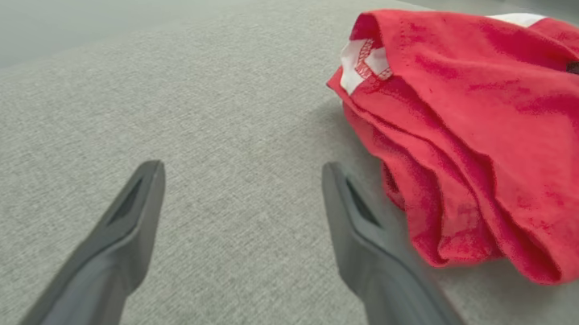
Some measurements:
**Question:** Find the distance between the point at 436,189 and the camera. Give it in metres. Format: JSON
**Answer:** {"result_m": 0.181}

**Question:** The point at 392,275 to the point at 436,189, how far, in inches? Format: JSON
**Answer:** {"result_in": 4.4}

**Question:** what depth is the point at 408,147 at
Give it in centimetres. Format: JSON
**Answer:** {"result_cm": 18.7}

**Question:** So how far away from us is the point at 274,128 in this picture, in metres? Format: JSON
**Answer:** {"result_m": 0.231}

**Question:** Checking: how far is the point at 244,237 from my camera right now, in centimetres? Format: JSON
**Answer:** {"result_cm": 16.6}

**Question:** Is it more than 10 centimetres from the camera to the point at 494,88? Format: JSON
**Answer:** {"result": true}

